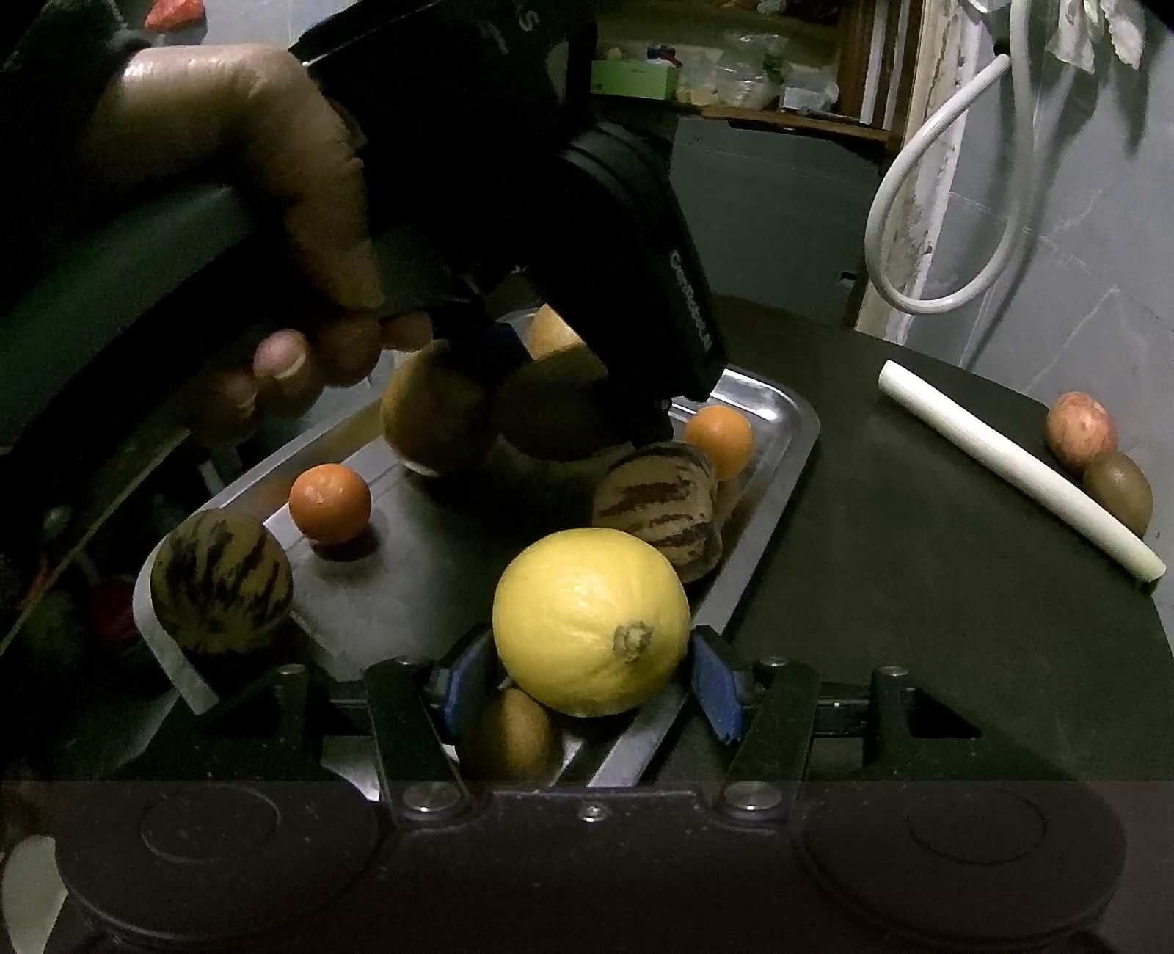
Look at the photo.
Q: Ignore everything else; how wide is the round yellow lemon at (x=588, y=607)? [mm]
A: about 46 millimeters
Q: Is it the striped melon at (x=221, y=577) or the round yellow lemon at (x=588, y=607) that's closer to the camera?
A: the round yellow lemon
